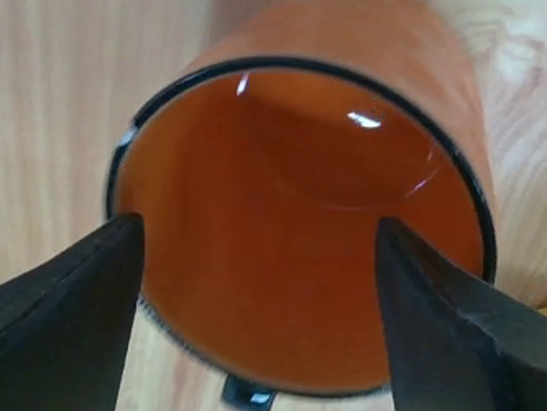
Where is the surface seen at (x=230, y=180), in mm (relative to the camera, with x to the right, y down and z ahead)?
(-13, -8, 197)

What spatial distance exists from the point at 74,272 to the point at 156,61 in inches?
5.09

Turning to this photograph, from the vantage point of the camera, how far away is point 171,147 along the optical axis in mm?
160

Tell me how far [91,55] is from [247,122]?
0.213ft

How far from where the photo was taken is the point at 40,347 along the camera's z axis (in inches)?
3.56

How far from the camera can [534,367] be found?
6.2 cm

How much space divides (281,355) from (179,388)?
163 millimetres

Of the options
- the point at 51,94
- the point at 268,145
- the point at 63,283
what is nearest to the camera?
the point at 63,283

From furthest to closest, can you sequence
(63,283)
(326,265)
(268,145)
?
(268,145) → (326,265) → (63,283)

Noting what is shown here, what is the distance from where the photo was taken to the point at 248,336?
16.6 centimetres

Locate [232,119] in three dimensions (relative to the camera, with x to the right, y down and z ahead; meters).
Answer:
(-0.013, -0.028, 0.204)

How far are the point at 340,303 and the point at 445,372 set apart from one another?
0.280 feet

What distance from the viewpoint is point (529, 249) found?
0.223 m

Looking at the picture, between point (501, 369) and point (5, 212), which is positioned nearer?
point (501, 369)

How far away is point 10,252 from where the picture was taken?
29.2 centimetres

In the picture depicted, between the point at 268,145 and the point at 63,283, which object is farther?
the point at 268,145

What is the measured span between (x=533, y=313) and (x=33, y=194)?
0.743 feet

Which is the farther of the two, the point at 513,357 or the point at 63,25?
the point at 63,25

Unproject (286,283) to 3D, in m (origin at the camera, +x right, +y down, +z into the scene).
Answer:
(0.004, 0.022, 0.183)

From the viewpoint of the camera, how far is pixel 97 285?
11.7cm

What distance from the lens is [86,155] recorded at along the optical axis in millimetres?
252

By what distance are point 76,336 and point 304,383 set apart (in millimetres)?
66

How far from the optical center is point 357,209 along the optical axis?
214 millimetres
